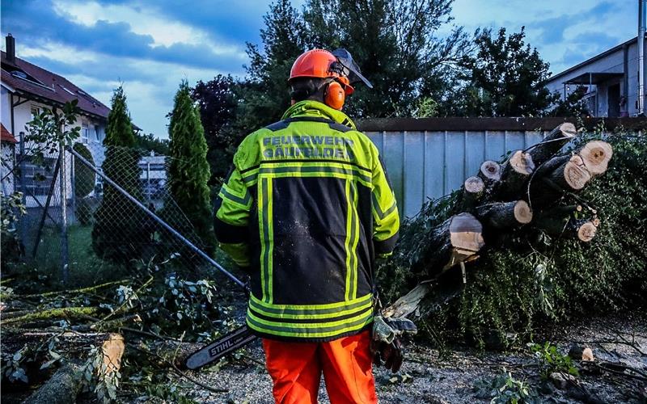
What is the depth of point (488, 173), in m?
4.418
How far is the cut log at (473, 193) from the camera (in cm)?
436.7
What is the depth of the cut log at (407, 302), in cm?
434.4
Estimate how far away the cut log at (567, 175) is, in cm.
381.4
